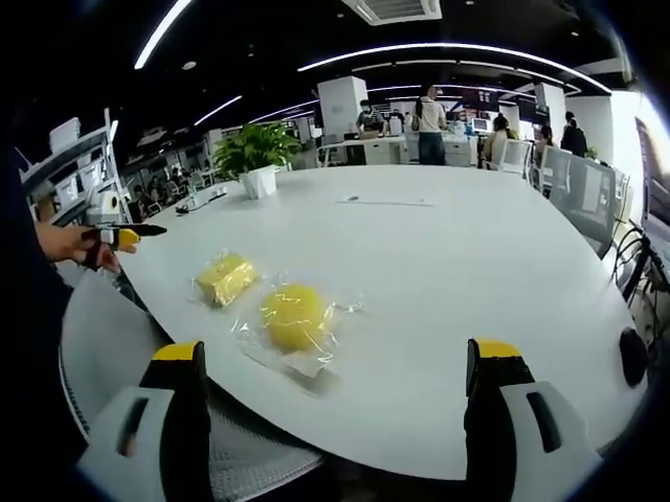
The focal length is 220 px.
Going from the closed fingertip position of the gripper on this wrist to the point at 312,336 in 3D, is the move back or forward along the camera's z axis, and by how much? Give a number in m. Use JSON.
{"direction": "forward", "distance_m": 0.098}

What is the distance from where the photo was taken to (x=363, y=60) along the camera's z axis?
356.6 centimetres

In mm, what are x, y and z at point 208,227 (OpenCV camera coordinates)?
(-462, -73, 703)

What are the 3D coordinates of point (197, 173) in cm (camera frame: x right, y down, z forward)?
(-383.1, -205.5, 496.4)

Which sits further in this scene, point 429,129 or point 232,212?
point 429,129

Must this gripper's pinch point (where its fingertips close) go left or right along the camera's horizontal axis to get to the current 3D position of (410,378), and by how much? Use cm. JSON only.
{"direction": "right", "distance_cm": 6.1}

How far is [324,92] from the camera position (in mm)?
4674

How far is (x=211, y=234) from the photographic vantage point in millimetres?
627

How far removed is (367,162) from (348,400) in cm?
338.7

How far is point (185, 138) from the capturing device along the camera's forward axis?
4820 millimetres

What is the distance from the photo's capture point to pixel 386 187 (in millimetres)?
775

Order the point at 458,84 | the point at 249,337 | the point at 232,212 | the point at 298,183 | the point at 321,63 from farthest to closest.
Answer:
the point at 458,84 → the point at 321,63 → the point at 298,183 → the point at 232,212 → the point at 249,337

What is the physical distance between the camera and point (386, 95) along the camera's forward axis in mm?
5188

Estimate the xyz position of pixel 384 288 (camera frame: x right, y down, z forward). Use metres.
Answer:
(0.069, 0.058, 0.308)

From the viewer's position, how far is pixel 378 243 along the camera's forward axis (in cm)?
42.6

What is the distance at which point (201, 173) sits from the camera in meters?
5.06

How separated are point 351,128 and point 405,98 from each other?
2.10 metres

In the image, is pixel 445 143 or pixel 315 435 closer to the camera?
pixel 315 435

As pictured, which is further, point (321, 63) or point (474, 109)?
point (321, 63)

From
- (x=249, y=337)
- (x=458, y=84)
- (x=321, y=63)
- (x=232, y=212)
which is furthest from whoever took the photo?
(x=458, y=84)

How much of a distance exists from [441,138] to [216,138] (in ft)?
19.30

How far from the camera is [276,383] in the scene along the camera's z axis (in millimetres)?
193

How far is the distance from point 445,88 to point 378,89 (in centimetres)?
193.9

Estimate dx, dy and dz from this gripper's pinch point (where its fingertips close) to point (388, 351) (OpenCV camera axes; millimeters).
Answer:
(45, 56, 85)

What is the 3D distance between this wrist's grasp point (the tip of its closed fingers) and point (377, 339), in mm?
119

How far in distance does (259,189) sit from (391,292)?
78.1 cm

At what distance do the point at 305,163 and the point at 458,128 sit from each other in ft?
13.25
